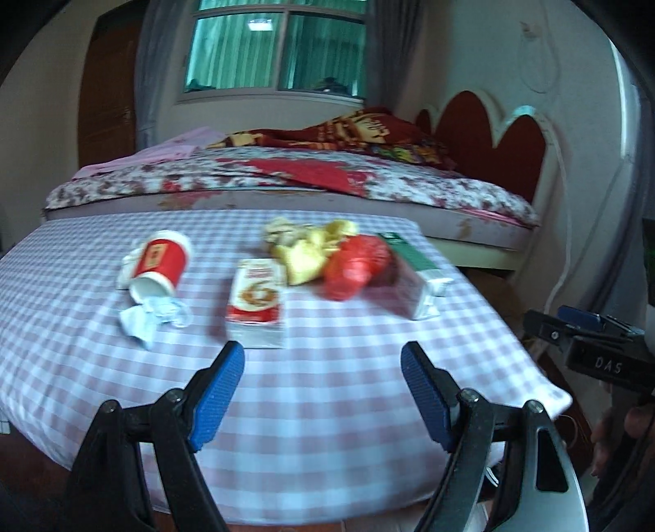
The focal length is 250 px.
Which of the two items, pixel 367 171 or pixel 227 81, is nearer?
pixel 367 171

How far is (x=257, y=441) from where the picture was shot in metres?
0.14

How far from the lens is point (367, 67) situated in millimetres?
1446

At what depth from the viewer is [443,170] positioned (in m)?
1.22

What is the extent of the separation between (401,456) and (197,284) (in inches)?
11.34

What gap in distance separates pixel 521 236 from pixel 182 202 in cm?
116.7

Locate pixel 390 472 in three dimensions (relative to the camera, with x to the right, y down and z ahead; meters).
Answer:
(0.048, 0.132, 0.129)

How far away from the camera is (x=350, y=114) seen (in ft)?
4.97

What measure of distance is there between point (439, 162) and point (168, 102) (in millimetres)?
2129

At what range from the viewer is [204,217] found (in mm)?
478

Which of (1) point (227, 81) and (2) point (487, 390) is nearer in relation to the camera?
(2) point (487, 390)

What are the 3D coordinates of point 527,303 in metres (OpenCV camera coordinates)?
(0.917, 0.110, 0.824)

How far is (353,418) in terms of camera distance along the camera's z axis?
0.17m

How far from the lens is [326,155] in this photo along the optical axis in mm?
926

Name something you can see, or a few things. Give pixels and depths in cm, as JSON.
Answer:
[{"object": "red paper cup", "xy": [160, 262], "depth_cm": 23.0}, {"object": "red wrapper", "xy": [356, 266], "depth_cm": 28.0}, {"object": "bed", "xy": [287, 180], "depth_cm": 58.0}, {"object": "green-and-white carton", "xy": [414, 274], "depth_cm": 26.0}, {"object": "desk", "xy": [328, 393], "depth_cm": 18.6}, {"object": "red-and-white carton", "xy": [257, 303], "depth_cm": 22.4}]

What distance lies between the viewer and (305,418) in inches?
6.51

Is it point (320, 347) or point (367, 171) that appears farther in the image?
point (367, 171)

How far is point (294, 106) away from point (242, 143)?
2.643 feet
